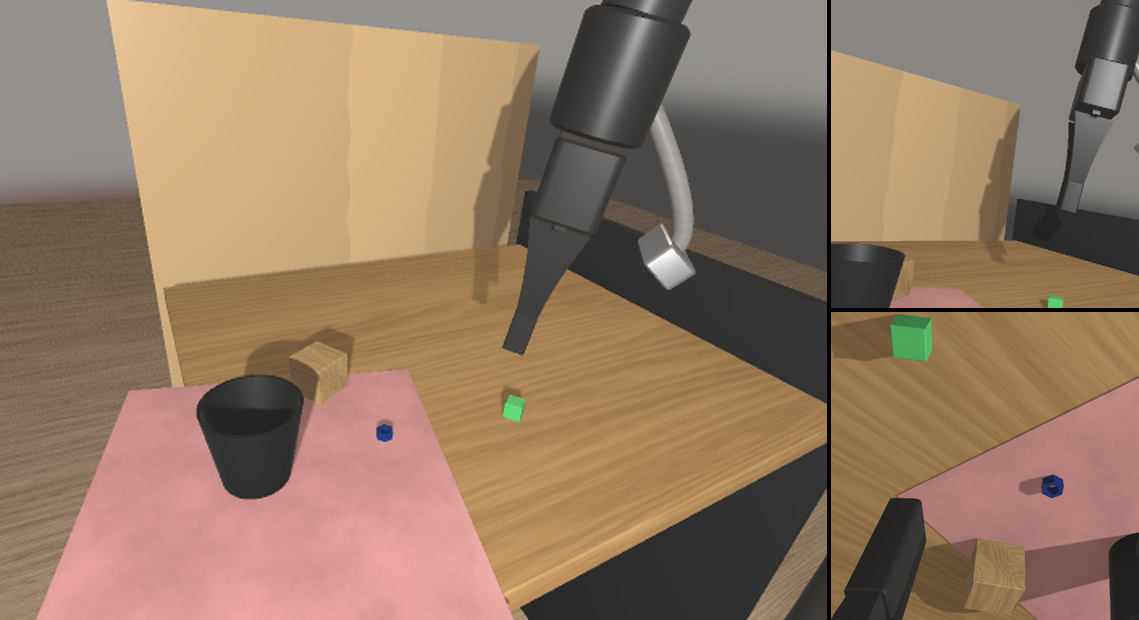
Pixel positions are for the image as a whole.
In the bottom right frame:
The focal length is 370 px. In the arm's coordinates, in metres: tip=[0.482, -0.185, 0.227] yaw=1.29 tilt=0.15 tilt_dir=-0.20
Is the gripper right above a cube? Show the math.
Cube: at (911, 337)
Where the gripper would land: (1024, 346)
Offset right in the picture ≈ -0.063 m
Offset up in the picture ≈ 0.011 m
Picture right, in the arm's axes = (cos(yaw), sin(yaw)) = (cos(1.29), sin(1.29)) = (0.277, 0.961)
Picture up, in the arm's axes = (-sin(yaw), cos(yaw)) = (-0.961, 0.277)
Move = offset right * picture right + offset up * picture up = -0.063 * (0.277, 0.961) + 0.011 * (-0.961, 0.277) = (-0.028, -0.057) m
Goal = tip + move = (0.482, -0.185) + (-0.028, -0.057) = (0.454, -0.242) m
Distance to move = sqrt((-0.028)^2 + (-0.057)^2) = 0.064 m
Lined up (within 0.02 m)? 0.064 >= 0.02, so no
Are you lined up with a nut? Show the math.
Nut: at (1053, 490)
Where the gripper would land: (1024, 346)
Offset right in the picture ≈ 0.029 m
Offset up in the picture ≈ -0.116 m
Picture right, in the arm's axes = (cos(yaw), sin(yaw)) = (cos(1.29), sin(1.29)) = (0.277, 0.961)
Picture up, in the arm's axes = (-sin(yaw), cos(yaw)) = (-0.961, 0.277)
Move = offset right * picture right + offset up * picture up = 0.029 * (0.277, 0.961) + (-0.116) * (-0.961, 0.277) = (0.120, -0.004) m
Goal = tip + move = (0.482, -0.185) + (0.120, -0.004) = (0.602, -0.189) m
Distance to move = sqrt(0.120^2 + (-0.004)^2) = 0.120 m
Lined up (within 0.02 m)? 0.120 >= 0.02, so no
